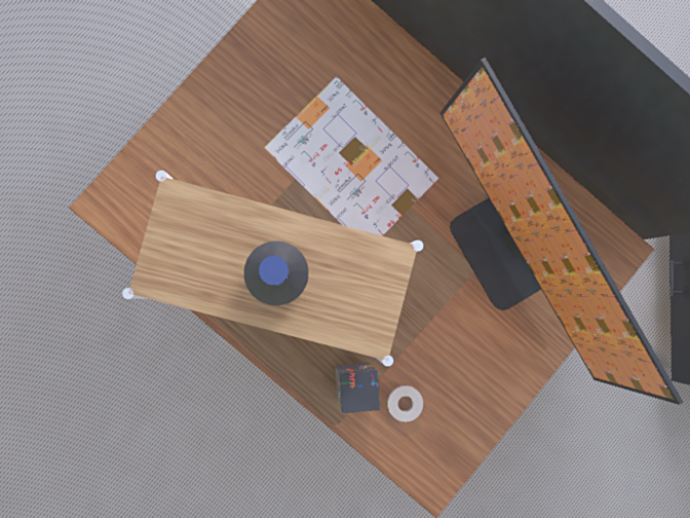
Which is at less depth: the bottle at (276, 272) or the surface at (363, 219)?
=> bottle at (276, 272)
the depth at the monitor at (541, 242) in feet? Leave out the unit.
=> 4.9
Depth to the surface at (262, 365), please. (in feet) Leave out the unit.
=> 5.6
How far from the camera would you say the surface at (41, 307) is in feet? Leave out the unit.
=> 8.2
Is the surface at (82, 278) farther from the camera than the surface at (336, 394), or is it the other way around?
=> surface at (82, 278)
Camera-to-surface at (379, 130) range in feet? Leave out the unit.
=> 5.7
